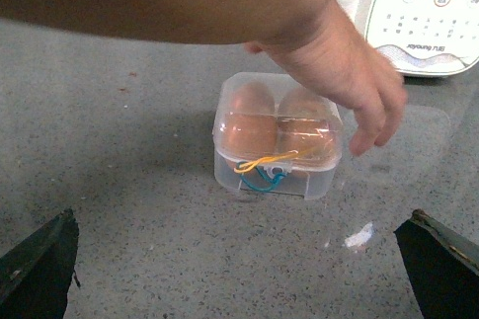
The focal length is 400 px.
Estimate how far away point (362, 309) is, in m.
0.235
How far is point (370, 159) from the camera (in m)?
0.370
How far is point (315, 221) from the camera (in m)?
0.295
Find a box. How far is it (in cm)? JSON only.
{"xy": [277, 134], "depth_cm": 30.6}
